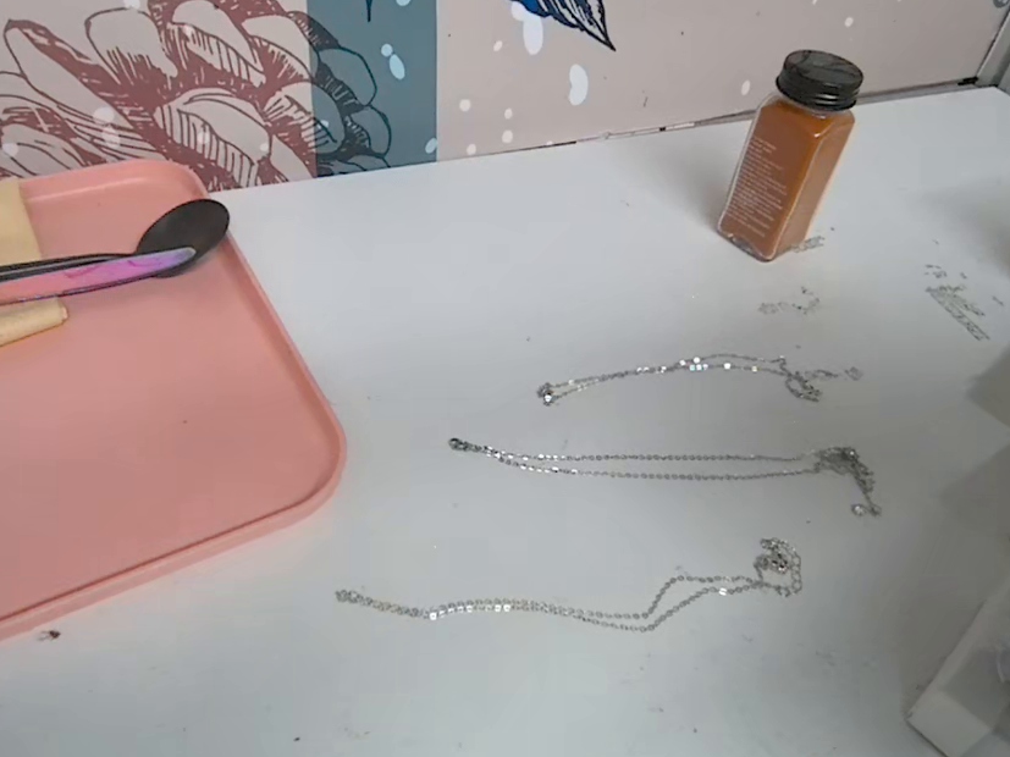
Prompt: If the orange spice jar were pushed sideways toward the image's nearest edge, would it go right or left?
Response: Right

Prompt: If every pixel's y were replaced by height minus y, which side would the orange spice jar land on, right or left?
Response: Right

